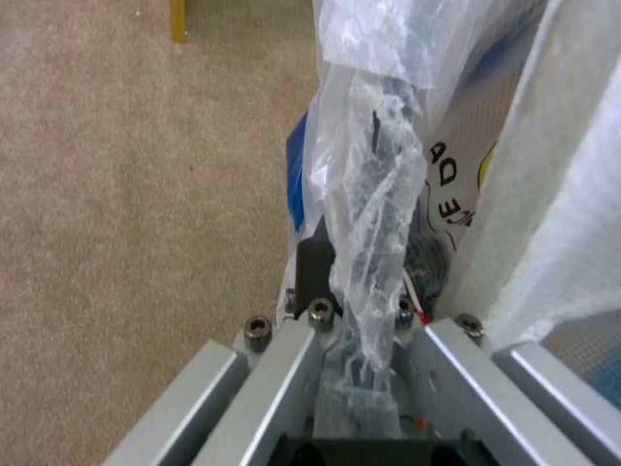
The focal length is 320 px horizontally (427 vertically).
(1) How far back from the lens is pixel [268, 219]?
a. 101.6 centimetres
b. 50.7 centimetres
Solution: b.
(2) Depth order question: does pixel [108, 145] come after pixel [155, 58] going away from the camera?
a. Yes
b. No
Solution: b.
(3) What is the direct line distance between pixel [343, 167] and pixel [154, 388]?
a. 36.6 centimetres
b. 20.2 centimetres
Solution: a.
(4) Please identify which of pixel [130, 261] and pixel [343, 167] is nearest the camera.
a. pixel [343, 167]
b. pixel [130, 261]
Solution: a.
(5) How far into the scene is pixel [154, 388], counting from the camera?
a. 37.5 centimetres
b. 8.6 centimetres
c. 18.0 centimetres
Solution: a.
(6) Tell me if pixel [369, 268] is nearer to the camera than 17 centimetres.
a. No
b. Yes
Solution: b.
